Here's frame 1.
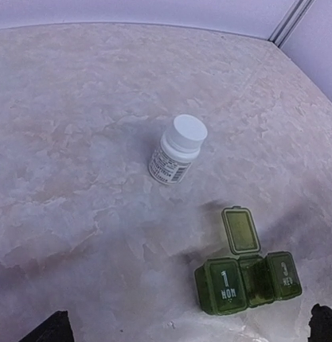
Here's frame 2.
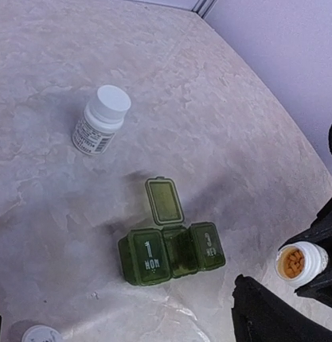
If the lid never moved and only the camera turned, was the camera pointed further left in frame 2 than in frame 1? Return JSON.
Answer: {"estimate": "no"}
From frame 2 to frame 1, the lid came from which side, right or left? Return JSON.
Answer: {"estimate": "left"}
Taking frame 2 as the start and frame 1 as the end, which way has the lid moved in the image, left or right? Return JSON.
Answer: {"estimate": "right"}
